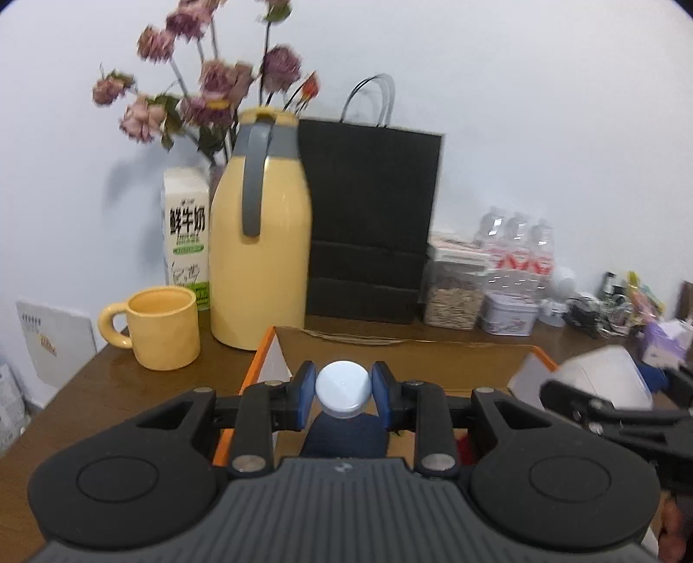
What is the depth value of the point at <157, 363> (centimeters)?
33.9
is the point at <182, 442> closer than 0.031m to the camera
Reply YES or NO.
NO
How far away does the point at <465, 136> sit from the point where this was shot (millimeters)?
562
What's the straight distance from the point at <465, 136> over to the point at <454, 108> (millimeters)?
61
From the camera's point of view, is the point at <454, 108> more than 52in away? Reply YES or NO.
NO
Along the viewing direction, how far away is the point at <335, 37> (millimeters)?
493
